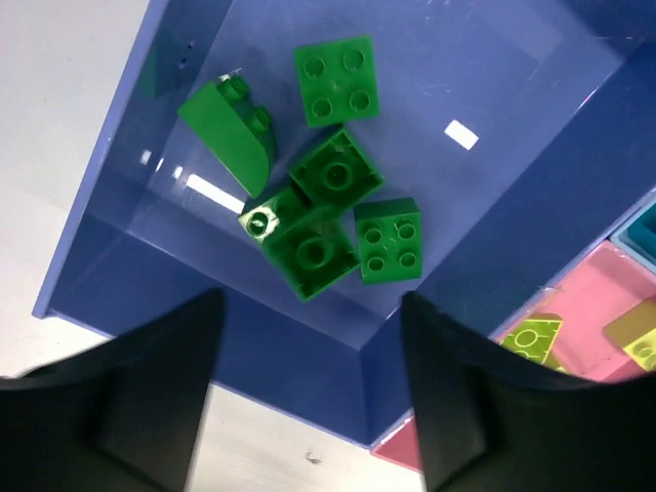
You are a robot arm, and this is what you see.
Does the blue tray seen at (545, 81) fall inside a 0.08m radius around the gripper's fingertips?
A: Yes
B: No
B
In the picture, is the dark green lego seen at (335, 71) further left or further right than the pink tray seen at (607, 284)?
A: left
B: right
A
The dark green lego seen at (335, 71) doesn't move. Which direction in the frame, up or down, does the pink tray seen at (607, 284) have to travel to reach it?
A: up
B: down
A
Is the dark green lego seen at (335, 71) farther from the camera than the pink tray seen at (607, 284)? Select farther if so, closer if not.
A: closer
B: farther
A
